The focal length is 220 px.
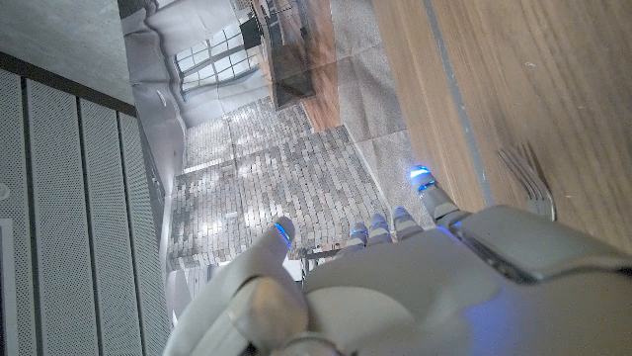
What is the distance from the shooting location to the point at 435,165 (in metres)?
0.373

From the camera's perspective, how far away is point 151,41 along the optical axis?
754mm

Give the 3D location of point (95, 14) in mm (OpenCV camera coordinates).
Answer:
(-932, -674, 921)

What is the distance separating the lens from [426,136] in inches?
15.16

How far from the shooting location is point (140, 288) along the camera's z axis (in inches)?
48.91

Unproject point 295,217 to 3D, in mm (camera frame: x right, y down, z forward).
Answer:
(-60, 72, 612)

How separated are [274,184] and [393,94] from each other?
0.386m

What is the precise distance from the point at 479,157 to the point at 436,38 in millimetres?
141

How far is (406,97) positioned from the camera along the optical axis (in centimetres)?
45.1

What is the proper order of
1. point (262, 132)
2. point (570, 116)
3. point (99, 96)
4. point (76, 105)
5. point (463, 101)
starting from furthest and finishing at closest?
point (99, 96), point (76, 105), point (262, 132), point (463, 101), point (570, 116)

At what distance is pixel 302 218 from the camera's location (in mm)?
608

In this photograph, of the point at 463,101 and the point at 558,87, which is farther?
the point at 463,101

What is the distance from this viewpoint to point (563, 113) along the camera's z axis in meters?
0.130

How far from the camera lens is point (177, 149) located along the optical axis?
0.720 metres

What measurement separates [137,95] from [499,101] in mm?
999

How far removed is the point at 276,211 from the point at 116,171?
1.261 meters

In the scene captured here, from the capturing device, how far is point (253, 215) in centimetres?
64.3

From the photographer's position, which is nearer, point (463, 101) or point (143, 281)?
point (463, 101)

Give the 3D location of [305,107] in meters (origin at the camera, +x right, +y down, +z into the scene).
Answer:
(-0.032, -0.207, 0.604)

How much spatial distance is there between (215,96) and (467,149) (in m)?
0.677

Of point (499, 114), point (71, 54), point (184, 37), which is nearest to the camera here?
point (499, 114)

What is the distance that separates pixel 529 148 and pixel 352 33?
0.556m
